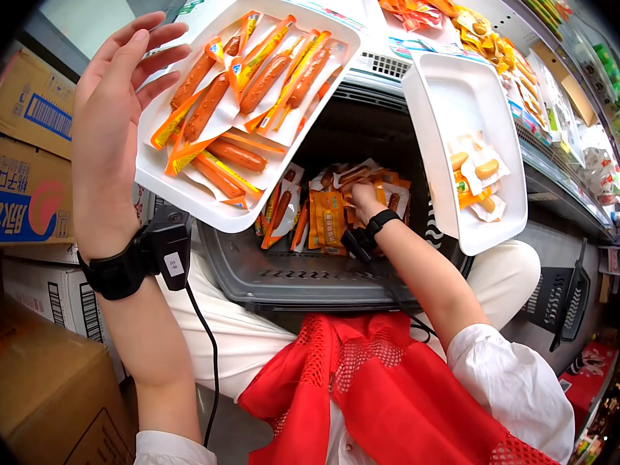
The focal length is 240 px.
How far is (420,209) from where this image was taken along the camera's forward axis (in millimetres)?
531

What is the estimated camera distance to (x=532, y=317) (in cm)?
71.6

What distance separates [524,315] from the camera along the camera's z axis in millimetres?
754

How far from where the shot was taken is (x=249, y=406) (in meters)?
0.29

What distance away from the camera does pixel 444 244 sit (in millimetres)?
438

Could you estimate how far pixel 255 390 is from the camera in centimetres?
28.8

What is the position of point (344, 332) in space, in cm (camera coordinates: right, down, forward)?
(5.6, 16.2, 36.1)

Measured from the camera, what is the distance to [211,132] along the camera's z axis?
275 millimetres

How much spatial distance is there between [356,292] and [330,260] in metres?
0.29

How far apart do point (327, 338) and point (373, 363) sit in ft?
0.28

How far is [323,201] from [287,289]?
315 mm

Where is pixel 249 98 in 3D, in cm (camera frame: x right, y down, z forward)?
(-7.9, -17.8, 27.2)

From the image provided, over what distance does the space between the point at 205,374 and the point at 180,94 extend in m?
0.37

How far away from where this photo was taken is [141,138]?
0.25 metres

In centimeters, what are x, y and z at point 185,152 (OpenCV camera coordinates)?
(-15.7, -10.3, 26.1)

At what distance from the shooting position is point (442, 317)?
0.827 feet

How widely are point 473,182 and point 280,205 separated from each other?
0.47 meters

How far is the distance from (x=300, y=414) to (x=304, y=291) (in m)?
0.18
